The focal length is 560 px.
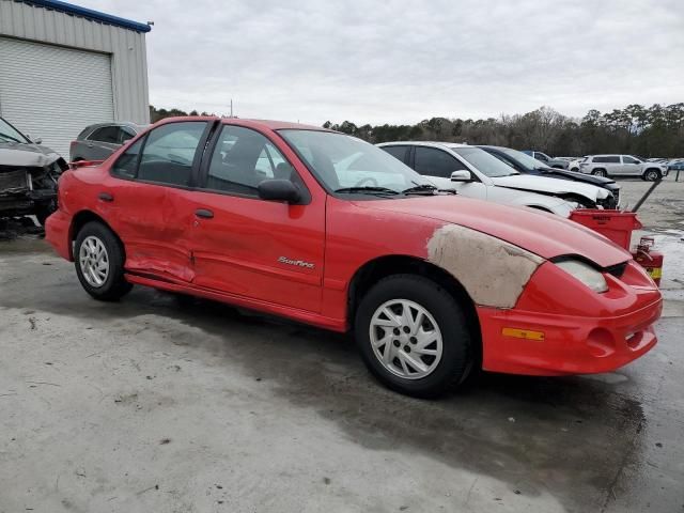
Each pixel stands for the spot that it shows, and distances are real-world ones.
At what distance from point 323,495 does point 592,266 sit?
6.07 feet

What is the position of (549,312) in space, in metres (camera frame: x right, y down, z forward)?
(1.02, 0.28, 2.74)

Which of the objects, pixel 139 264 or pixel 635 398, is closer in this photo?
pixel 635 398

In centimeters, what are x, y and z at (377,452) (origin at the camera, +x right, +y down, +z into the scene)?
(17, 91, 259)

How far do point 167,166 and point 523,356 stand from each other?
295cm

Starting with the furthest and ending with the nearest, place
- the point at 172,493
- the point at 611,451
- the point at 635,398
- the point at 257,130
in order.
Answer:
the point at 257,130, the point at 635,398, the point at 611,451, the point at 172,493

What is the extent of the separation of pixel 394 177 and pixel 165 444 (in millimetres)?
2378

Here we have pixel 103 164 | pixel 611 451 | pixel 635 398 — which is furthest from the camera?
pixel 103 164

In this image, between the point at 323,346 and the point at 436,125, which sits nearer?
the point at 323,346

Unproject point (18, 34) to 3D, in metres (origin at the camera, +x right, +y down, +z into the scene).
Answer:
(-7.90, -5.42, 13.63)

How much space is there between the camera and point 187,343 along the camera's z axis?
389cm

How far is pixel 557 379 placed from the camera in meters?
3.57

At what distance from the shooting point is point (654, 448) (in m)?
2.72

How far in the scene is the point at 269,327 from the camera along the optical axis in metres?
4.32

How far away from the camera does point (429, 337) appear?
3.02 meters

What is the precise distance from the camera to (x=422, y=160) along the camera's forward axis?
7926 millimetres

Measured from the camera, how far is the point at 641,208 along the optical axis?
14758mm

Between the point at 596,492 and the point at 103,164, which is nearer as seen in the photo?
the point at 596,492

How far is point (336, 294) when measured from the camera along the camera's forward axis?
132 inches

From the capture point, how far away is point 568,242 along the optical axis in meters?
3.14

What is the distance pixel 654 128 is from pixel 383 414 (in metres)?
71.4

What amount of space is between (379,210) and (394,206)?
112 mm

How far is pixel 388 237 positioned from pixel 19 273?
4.62 metres
